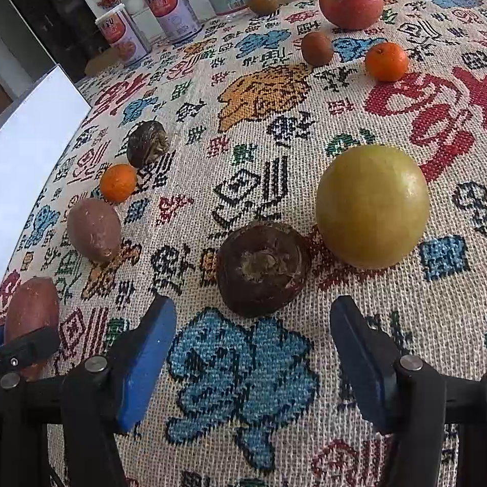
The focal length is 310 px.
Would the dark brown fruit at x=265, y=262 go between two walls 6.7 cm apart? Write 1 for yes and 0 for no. 1
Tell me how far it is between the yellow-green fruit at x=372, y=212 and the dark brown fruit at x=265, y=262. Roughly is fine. 5 cm
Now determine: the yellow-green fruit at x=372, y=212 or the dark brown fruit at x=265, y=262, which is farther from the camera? The dark brown fruit
